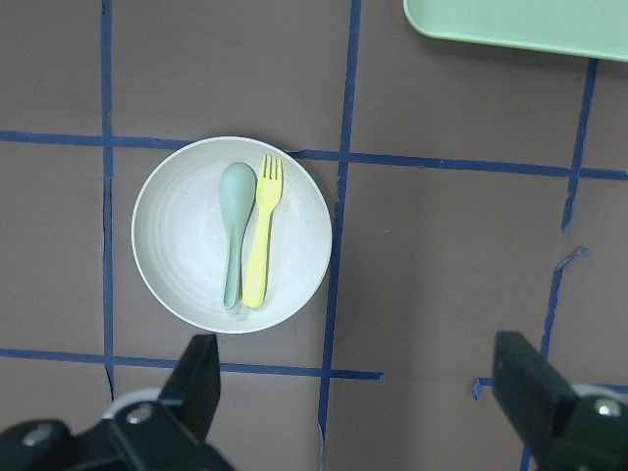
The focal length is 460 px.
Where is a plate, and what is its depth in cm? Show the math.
Pixel: (176, 235)
Endpoints: (160, 164), (302, 306)
Span in the image = √((302 - 160)² + (306 - 164)²) = 201 px
Actual span ≈ 19.9 cm
Distance = focal length × actual span / span in the image = 460 × 19.9 / 201 = 45.5 cm
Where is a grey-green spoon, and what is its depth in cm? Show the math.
Pixel: (233, 227)
Endpoints: (226, 308), (240, 161)
Span in the image = √((240 - 226)² + (308 - 161)²) = 148 px
Actual span ≈ 15.2 cm
Distance = focal length × actual span / span in the image = 460 × 15.2 / 148 = 47.2 cm
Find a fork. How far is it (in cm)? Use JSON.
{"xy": [259, 241], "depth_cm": 46.9}
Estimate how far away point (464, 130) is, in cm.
46.2
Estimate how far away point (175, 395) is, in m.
0.110
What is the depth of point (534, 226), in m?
0.481
